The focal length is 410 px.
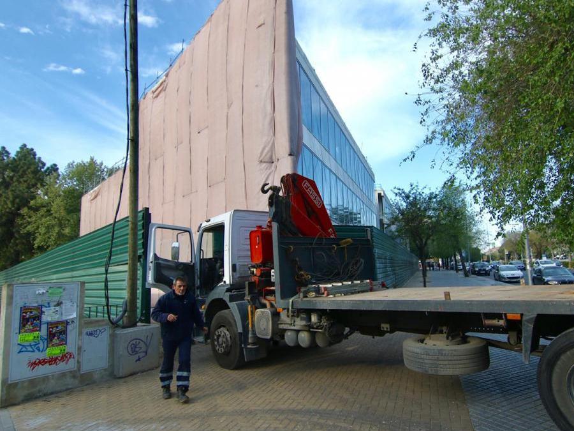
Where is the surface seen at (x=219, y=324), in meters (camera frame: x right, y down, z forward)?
(-1.09, 1.77, 6.75)

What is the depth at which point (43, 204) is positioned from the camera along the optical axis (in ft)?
112

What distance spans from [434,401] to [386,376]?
3.88 ft

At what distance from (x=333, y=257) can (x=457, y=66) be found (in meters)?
4.69

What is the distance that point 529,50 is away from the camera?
248 inches

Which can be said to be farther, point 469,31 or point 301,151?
point 301,151

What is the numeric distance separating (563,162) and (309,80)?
11182mm

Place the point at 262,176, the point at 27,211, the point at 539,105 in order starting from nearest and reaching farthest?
1. the point at 539,105
2. the point at 262,176
3. the point at 27,211

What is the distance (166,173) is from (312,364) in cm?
1346

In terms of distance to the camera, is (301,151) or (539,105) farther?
(301,151)

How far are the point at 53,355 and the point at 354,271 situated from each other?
4616 mm

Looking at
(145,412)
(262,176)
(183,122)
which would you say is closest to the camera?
(145,412)

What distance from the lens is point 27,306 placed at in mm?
5826

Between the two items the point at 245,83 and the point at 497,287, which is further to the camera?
the point at 245,83

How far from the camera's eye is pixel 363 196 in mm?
28910

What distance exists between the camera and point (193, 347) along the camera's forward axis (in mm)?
9140

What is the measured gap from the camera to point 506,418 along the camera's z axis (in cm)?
413

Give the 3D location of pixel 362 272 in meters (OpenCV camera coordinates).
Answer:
(1.30, 0.98, 6.95)

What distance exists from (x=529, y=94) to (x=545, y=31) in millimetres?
1050

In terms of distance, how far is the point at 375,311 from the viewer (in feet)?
16.1

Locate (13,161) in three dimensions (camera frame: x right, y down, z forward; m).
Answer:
(-28.59, -5.68, 44.65)

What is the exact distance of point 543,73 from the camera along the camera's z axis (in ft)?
18.9

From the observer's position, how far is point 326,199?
17.3 meters
